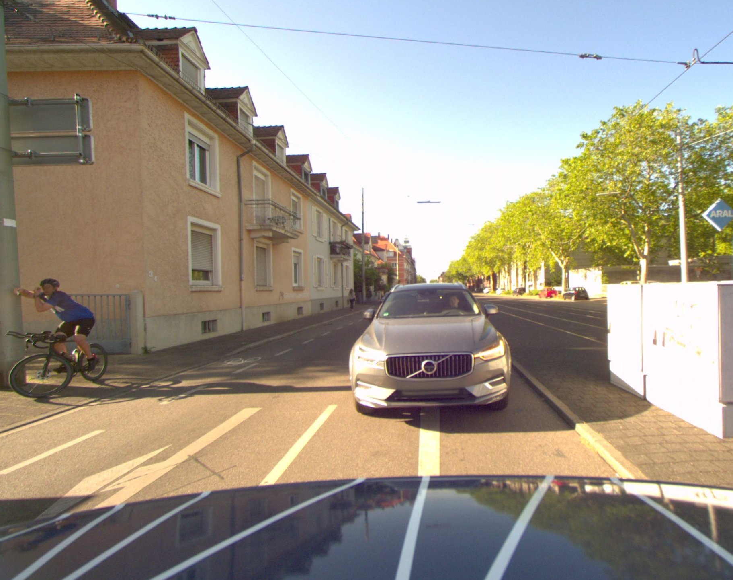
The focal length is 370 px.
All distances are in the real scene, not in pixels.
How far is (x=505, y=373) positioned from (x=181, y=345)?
10.3 m

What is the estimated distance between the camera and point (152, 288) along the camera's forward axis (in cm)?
1072

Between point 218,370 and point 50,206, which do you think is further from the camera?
point 50,206

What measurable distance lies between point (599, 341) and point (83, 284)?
13439 millimetres

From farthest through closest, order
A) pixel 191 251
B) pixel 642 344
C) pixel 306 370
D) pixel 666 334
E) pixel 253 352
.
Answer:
pixel 191 251 → pixel 253 352 → pixel 306 370 → pixel 642 344 → pixel 666 334

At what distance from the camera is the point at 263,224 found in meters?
17.5

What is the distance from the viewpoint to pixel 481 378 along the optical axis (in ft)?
12.1

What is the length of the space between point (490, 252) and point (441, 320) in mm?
66942

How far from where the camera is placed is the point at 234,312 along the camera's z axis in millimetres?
14485

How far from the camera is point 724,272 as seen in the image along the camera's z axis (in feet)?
121

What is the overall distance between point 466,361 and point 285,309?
1616 cm

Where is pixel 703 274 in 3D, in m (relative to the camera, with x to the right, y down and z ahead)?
(39.79, -1.81, 37.25)

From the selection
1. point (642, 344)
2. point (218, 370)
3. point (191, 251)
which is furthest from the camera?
point (191, 251)

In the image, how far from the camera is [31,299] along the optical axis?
274 inches

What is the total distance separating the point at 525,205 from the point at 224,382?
4658 cm

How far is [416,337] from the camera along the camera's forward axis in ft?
15.0

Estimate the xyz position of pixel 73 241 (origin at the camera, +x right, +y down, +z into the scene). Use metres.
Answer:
(-7.18, -1.20, 10.60)

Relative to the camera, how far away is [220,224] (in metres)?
13.8

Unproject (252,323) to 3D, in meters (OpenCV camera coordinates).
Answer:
(-4.40, 1.39, 15.81)

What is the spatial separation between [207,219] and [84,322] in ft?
21.1

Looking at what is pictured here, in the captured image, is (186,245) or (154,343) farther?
(186,245)

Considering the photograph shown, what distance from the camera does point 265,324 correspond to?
17.0m
